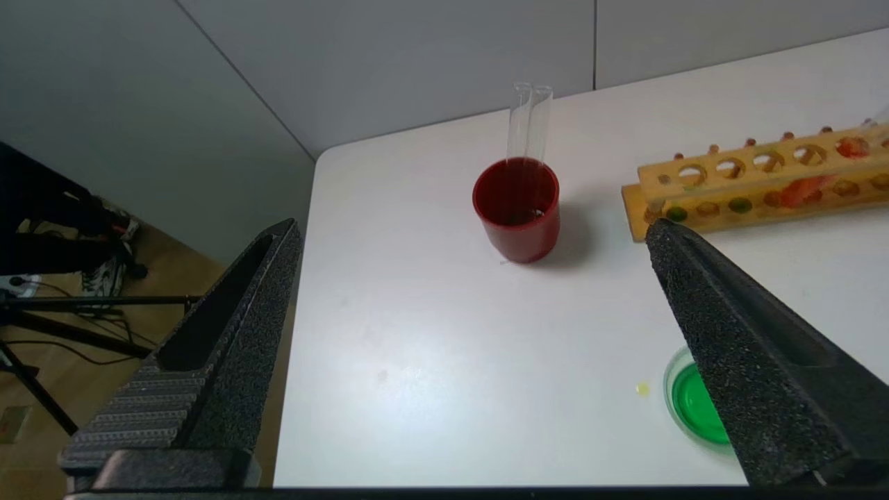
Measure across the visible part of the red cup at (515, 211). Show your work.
Real size: about 10.9 cm
Edges: (514, 157), (517, 262)
Apparent size = sqrt((517 - 514)^2 + (262 - 157)^2) = 105 px
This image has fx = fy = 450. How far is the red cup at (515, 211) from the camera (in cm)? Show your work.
Depth = focal length * real size / apparent size = 450 * 10.9 / 105 = 46.7 cm
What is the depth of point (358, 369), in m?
0.489
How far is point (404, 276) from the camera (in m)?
0.526
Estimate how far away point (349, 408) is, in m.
0.472
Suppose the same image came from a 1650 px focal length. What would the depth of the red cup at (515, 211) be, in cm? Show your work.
Depth = focal length * real size / apparent size = 1650 * 10.9 / 105 = 171.3 cm
